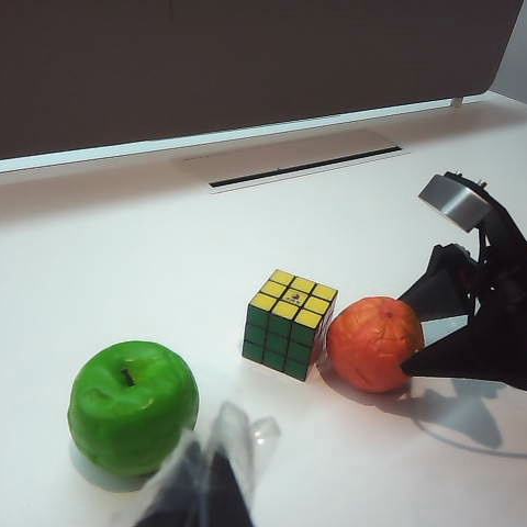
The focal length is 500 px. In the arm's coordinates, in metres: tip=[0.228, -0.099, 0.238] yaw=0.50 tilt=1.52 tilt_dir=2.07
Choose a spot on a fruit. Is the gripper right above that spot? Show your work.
Fruit: pixel (135, 400)
Where the gripper would land: below the image
Offset right in the image ~ -0.054 m
Offset up in the image ~ 0.141 m
Image right, in the arm's axes = (cos(yaw), sin(yaw)) = (cos(0.50), sin(0.50)) = (0.878, 0.479)
Image up, in the arm's axes = (-sin(yaw), cos(yaw)) = (-0.479, 0.878)
Move = offset right * image right + offset up * image up = -0.054 * (0.878, 0.479) + 0.141 * (-0.479, 0.878) = (-0.115, 0.098) m
Goal = tip + move = (0.228, -0.099) + (-0.115, 0.098) = (0.113, -0.001) m
Length of the move = sqrt((-0.115)**2 + 0.098**2) = 0.151 m
Lined up (within 0.02 m)? 0.151 >= 0.02, so no
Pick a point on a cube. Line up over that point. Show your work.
Cube: pixel (289, 313)
Where the gripper would land: below the image
Offset right in the image ~ 0.040 m
Offset up in the image ~ 0.242 m
Image right, in the arm's axes = (cos(yaw), sin(yaw)) = (cos(0.50), sin(0.50)) = (0.878, 0.479)
Image up, in the arm's axes = (-sin(yaw), cos(yaw)) = (-0.479, 0.878)
Move = offset right * image right + offset up * image up = 0.040 * (0.878, 0.479) + 0.242 * (-0.479, 0.878) = (-0.081, 0.232) m
Goal = tip + move = (0.228, -0.099) + (-0.081, 0.232) = (0.147, 0.133) m
Length of the move = sqrt((-0.081)**2 + 0.232**2) = 0.246 m
Already lined up (within 0.02 m)? 0.246 >= 0.02, so no
